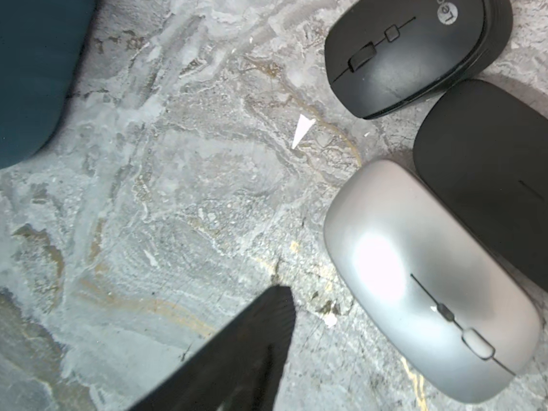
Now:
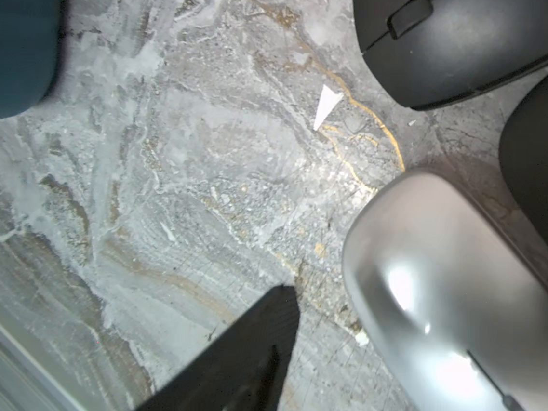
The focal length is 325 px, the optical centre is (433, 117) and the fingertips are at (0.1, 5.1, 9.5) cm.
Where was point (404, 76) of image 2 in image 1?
[359, 95]
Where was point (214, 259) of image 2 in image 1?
[196, 275]
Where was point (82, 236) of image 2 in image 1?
[53, 281]
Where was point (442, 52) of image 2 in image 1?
[383, 77]
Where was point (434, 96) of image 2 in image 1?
[379, 106]
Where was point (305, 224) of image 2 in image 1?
[282, 227]
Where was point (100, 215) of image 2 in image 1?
[79, 255]
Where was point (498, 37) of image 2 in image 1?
[414, 66]
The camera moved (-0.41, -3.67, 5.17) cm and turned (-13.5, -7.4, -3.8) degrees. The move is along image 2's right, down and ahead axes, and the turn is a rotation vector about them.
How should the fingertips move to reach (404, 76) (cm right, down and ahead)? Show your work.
Same point in image 1: (359, 95)
Lens distortion: small
Corrected for the turn = (359, 95) rotated by (13.5, 7.4, 3.8) degrees = (404, 13)
Shift in y = 13 - 76 = -63 px
Pixels from centre = 13 - 117 = -104 px
Depth = (focal length * move down - pixels from centre * move ahead) / shift = (325 * (-3.67) - (-104) * 5.17) / (-63) = (-1192.75 - (-537.68)) / (-63) = -655.07 / (-63) = 10.4 cm
Right of the camera = (x - centre x) * depth / focal length = (404 - 433) * 10.4 / 325 = -0.9 cm
Down from the camera = (y - centre y) * depth / focal length = (76 - 117) * 10.4 / 325 = -1.3 cm
Offset = (right, down, depth) - fingertips = (-0.9, -1.3, 10.4) - (0.1, 5.1, 9.5) = (-1.0, -6.4, 0.9) cm
Between the fingers? no
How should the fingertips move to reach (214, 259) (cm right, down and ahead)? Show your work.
Same point in image 1: (196, 275)
Lens distortion: small
Corrected for the turn = (196, 275) rotated by (13.5, 7.4, 3.8) degrees = (263, 168)
Shift in y = 168 - 259 = -91 px
Pixels from centre = 168 - 117 = 51 px
Depth = (focal length * move down - pixels from centre * move ahead) / shift = (325 * (-3.67) - 51 * 5.17) / (-91) = (-1192.75 - 263.67) / (-91) = -1456.42 / (-91) = 16.0 cm
Right of the camera ≈ -10.8 cm
Down from the camera ≈ 6.5 cm
Offset = (right, down, depth) - fingertips = (-10.8, 6.5, 16.0) - (0.1, 5.1, 9.5) = (-10.9, 1.4, 6.5) cm
Between the fingers? no
